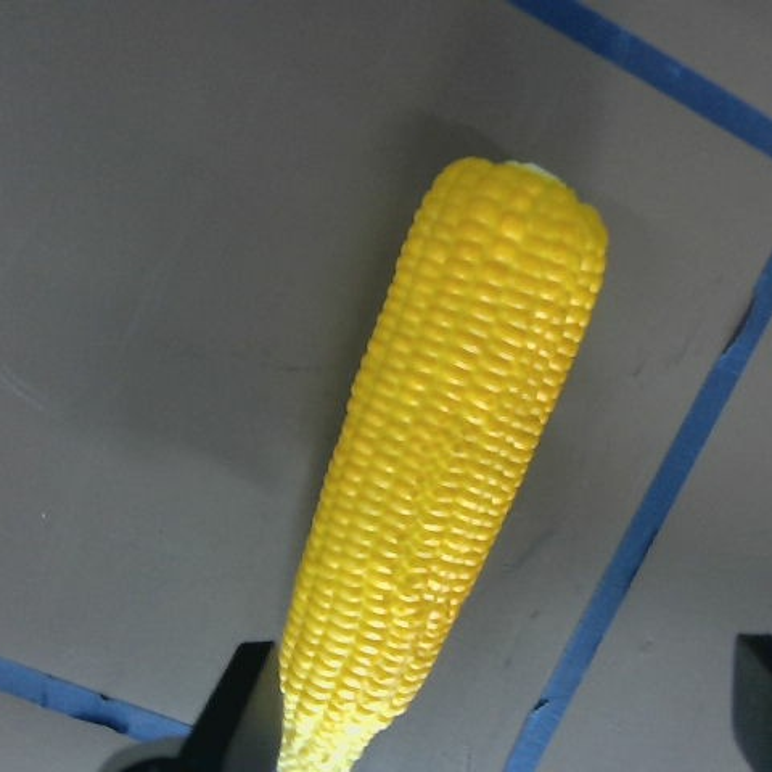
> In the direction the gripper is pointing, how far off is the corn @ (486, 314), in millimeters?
21
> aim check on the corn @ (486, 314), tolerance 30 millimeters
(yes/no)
no
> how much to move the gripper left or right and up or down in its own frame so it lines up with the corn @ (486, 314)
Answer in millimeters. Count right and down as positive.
[-2, -73]
